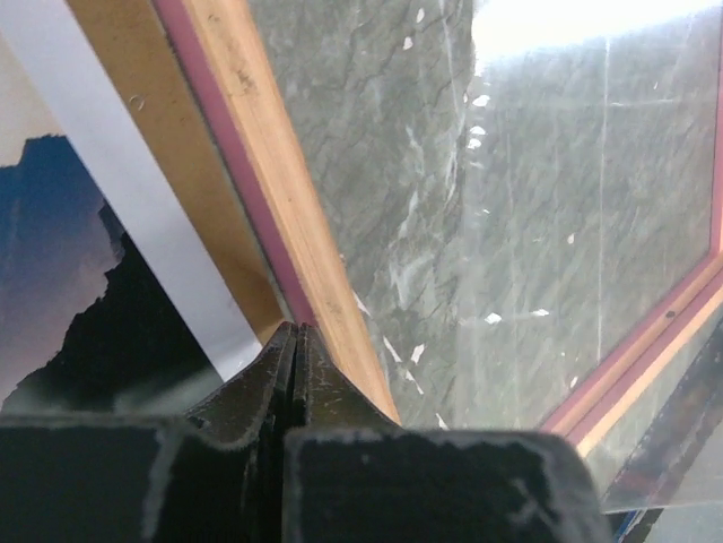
(1) I'd like the distance from the camera to the spot at x=609, y=63.
Solution: Along the camera's viewing axis, the spot at x=609, y=63 is 24.8 centimeters out.
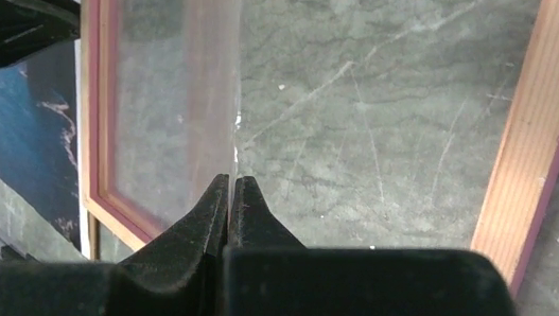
(2) I'd like the distance from the camera to the spot at x=533, y=300.
Solution: Along the camera's viewing axis, the spot at x=533, y=300 is 18.8 centimeters out.
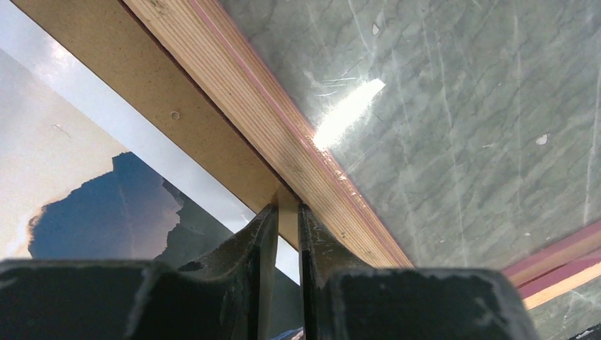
(3) I'd like the distance from the camera to the spot at x=199, y=231.
Solution: Along the camera's viewing axis, the spot at x=199, y=231 is 15.3 centimeters out.
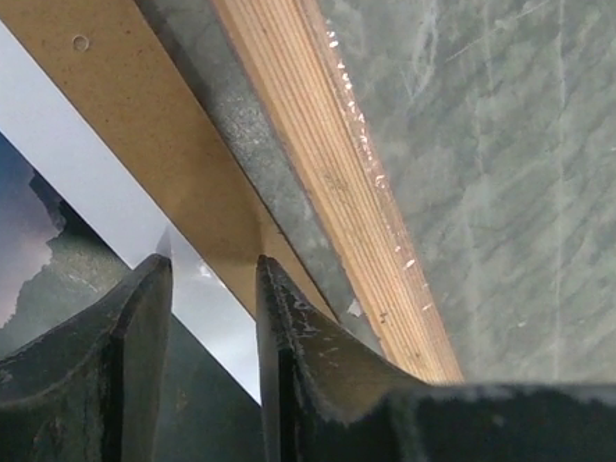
(4) I'd like the distance from the camera to the spot at x=306, y=21.
Solution: Along the camera's viewing axis, the spot at x=306, y=21 is 13.2 centimeters out.
